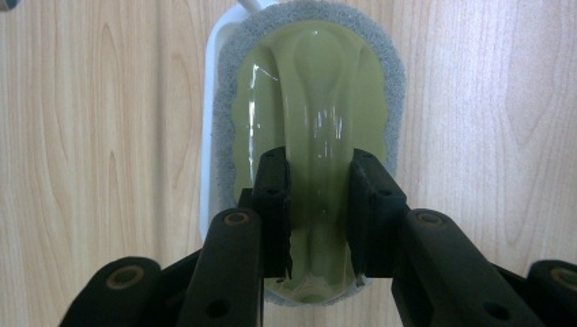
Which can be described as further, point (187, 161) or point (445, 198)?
point (187, 161)

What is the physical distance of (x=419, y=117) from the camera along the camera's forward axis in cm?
18.0

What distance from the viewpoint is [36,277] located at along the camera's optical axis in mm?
269

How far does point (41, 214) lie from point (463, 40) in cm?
35.3

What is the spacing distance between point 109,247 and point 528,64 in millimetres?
321

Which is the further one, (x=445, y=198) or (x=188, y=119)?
(x=188, y=119)

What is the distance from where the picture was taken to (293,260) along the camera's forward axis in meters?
0.096

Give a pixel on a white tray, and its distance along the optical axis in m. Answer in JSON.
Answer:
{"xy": [208, 136], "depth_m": 0.213}

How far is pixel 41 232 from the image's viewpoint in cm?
26.2

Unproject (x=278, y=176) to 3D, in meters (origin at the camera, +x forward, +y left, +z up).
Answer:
(0.086, 0.003, -0.004)

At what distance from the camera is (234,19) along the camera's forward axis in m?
0.200

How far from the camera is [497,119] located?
6.66 inches

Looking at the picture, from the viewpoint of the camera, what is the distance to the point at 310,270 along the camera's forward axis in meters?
0.097

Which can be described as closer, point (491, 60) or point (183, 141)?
point (491, 60)

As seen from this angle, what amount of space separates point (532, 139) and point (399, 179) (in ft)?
0.247

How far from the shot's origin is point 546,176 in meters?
0.166

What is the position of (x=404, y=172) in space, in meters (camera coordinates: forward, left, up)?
(0.185, -0.073, -0.005)

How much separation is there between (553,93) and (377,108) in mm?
122
